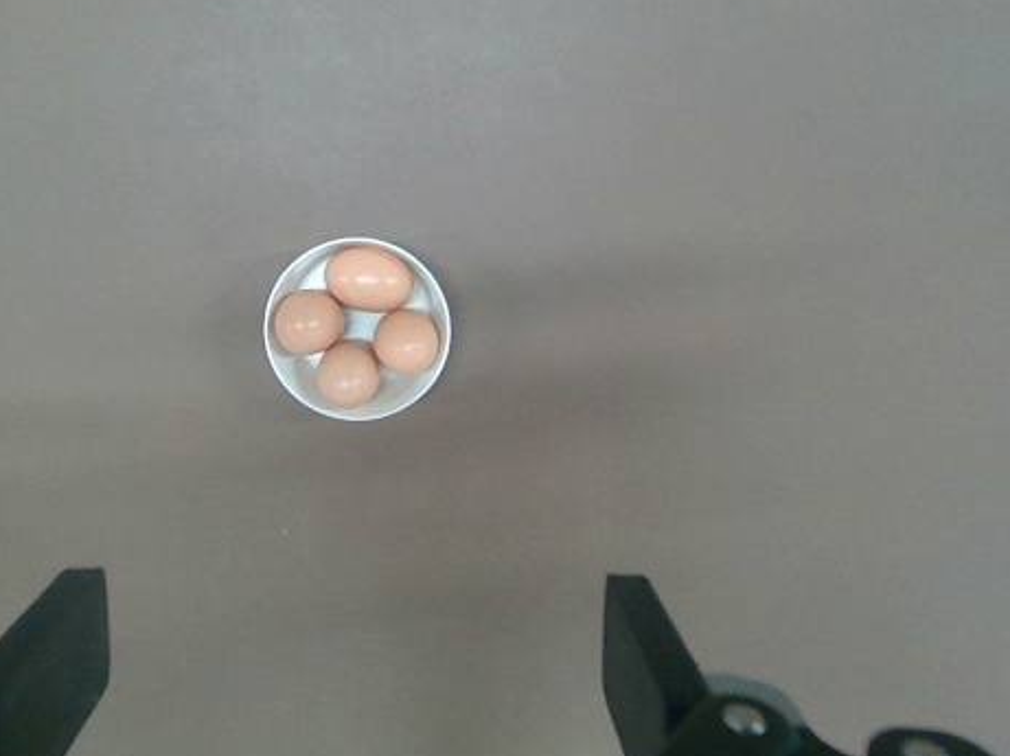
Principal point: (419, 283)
- Express the location of the orange-brown egg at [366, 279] relative to the camera as a 3D vector in centimeters, with the axes being x right, y down, z forward.
= (-3.4, -0.3, 54.2)
